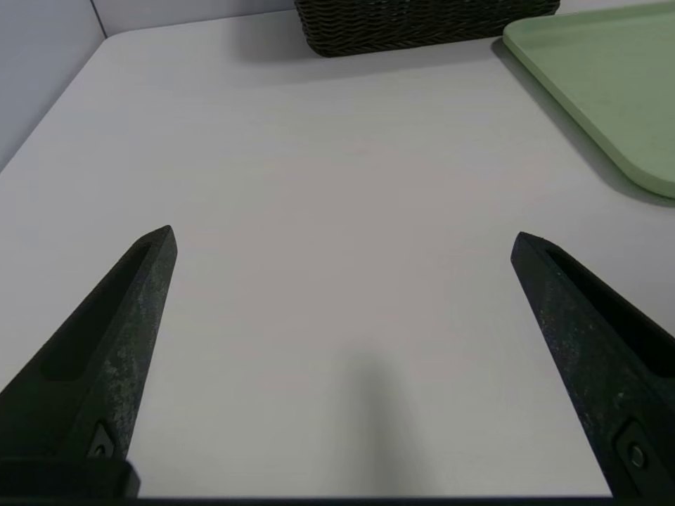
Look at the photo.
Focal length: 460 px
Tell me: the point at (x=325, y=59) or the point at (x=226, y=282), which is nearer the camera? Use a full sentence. Comparing how far the point at (x=325, y=59) and the point at (x=226, y=282) are from the camera, the nearer is the point at (x=226, y=282).
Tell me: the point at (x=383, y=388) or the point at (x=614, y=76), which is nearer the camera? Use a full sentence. Comparing how far the point at (x=383, y=388) and the point at (x=614, y=76) are from the camera, the nearer is the point at (x=383, y=388).
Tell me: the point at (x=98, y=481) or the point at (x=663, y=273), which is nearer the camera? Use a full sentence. Comparing how far the point at (x=98, y=481) and the point at (x=663, y=273) are from the camera, the nearer is the point at (x=98, y=481).
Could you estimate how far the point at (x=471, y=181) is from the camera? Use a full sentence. The camera's distance to the point at (x=471, y=181) comes out to 28.1 cm.
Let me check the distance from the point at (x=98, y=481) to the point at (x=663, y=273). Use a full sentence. In the real scene, the point at (x=98, y=481) and the point at (x=663, y=273) are separated by 24.7 cm, point to point.
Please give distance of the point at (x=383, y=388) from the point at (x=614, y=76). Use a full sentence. The estimated distance from the point at (x=614, y=76) to the point at (x=383, y=388) is 32.0 cm.
